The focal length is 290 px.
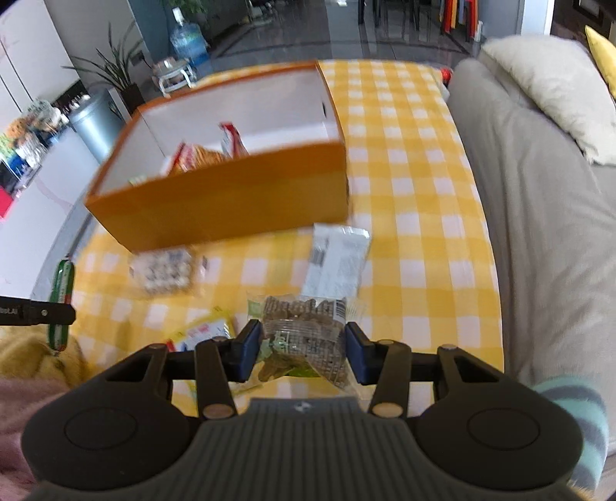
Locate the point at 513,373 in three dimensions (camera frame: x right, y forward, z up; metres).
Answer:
(0.340, 0.352, -0.184)

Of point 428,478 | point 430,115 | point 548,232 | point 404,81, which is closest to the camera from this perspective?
point 428,478

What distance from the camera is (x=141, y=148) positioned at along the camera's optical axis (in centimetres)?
37.8

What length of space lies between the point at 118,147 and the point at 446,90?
82.4cm

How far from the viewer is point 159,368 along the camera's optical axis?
70 millimetres

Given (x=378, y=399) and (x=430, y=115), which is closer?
(x=378, y=399)

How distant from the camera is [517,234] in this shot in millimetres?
410

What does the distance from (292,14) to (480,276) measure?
12.709 ft

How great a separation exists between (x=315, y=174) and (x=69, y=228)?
1421mm

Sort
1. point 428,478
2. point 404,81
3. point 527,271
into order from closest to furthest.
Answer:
point 428,478, point 527,271, point 404,81

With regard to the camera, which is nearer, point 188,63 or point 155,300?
point 155,300

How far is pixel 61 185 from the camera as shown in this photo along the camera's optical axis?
1047 mm

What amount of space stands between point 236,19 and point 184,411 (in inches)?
144.89

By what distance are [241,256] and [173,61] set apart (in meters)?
2.036

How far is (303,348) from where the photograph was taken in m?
0.134

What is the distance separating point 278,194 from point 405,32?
8.858 ft

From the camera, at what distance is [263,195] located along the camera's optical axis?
0.921 feet

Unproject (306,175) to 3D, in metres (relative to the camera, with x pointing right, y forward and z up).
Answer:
(0.002, 0.262, 0.080)

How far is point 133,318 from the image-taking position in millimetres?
301

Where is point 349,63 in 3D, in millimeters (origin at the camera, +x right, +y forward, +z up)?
(107, 568, 469)

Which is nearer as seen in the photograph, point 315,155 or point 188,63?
point 315,155

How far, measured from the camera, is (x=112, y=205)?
0.867ft

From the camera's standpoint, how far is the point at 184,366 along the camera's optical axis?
0.081 metres
